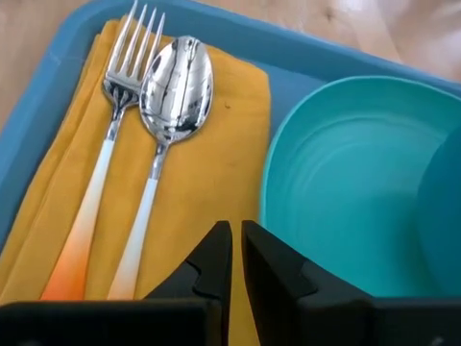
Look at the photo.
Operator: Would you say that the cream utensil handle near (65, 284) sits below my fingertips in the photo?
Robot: Yes.
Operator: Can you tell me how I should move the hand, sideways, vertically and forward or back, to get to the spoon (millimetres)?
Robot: Estimate: 25 mm to the left, 44 mm up and 81 mm forward.
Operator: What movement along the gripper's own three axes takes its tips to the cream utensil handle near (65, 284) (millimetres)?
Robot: Move the gripper 66 mm to the left, 28 mm down and 6 mm forward.
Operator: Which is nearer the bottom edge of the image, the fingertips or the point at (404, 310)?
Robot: The point at (404, 310) is nearer the bottom of the image than the fingertips.
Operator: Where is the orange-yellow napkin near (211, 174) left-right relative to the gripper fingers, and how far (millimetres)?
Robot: Approximately 6 mm to the left.
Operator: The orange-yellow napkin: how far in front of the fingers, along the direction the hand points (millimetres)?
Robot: The orange-yellow napkin: 64 mm.
